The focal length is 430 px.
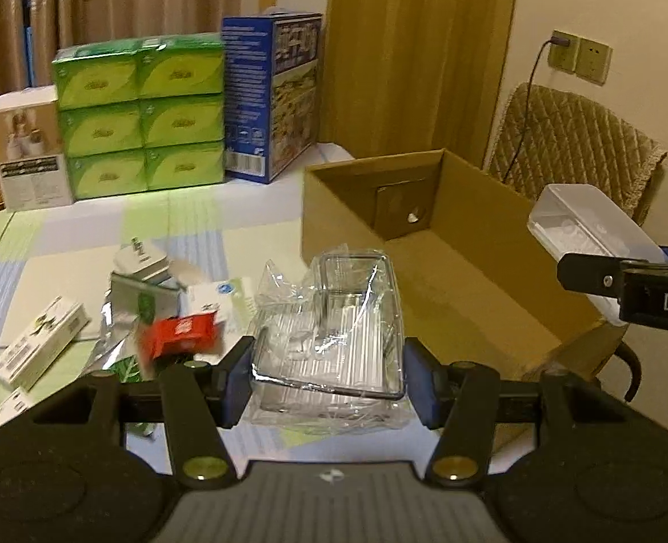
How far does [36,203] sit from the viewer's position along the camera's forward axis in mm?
583

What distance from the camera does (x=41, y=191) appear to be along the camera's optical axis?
57.6 cm

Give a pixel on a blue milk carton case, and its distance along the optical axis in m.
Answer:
(271,96), 0.630 m

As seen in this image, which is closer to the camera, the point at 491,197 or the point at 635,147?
the point at 491,197

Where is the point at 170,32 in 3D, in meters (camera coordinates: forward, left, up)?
(1.261, 0.583, 0.839)

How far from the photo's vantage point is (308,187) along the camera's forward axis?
0.473 meters

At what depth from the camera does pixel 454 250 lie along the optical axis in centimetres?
59.6

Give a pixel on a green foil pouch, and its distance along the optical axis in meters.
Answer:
(137,302), 0.406 meters

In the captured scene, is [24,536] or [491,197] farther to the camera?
[491,197]

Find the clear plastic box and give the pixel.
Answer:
(586,222)

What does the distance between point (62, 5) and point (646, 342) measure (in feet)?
6.429

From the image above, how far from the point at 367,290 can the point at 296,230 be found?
1.518 feet

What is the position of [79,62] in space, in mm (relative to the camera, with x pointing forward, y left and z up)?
(485, 372, 297)

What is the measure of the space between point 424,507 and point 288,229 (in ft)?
1.880

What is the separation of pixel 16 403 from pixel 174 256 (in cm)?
29.2

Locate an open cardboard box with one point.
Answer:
(454,279)

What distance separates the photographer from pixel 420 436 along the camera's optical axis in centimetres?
35.2

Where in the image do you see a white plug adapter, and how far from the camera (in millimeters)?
(140, 259), 475 millimeters

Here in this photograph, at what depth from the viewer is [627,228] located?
201 millimetres

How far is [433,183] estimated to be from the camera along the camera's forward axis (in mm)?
570

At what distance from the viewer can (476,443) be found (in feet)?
0.227

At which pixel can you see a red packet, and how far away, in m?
(180, 334), 0.371 m

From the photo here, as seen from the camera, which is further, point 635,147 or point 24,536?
point 635,147
